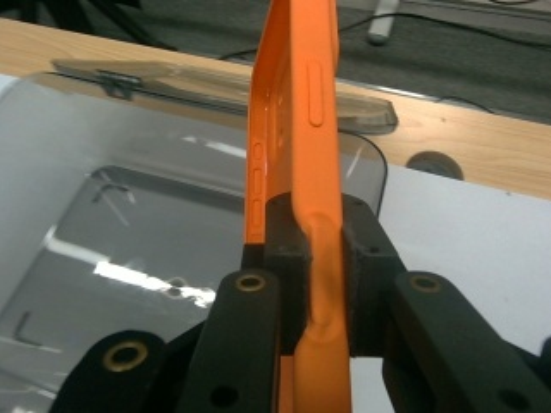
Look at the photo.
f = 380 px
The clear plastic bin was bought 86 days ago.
The point at (228, 43): less than 2500mm from camera? Answer: yes
Find the real distance, not the image one, between the spot at pixel (300, 129) and the point at (62, 326). [millimeters] Tell me briefly. Answer: About 241mm apart.
Between the point at (68, 334) and the point at (62, 293), what's the distance (millimeters)? Tell me briefly. Answer: Roughly 30mm.
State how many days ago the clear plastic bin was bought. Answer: 86 days ago
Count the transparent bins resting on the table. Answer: There is one transparent bin.
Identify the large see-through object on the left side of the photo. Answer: It is a clear plastic container.
Which has the lower depth value, the point at (62, 293) or the spot at pixel (300, 129)? Answer in a sentence. Answer: The spot at pixel (300, 129) is closest.
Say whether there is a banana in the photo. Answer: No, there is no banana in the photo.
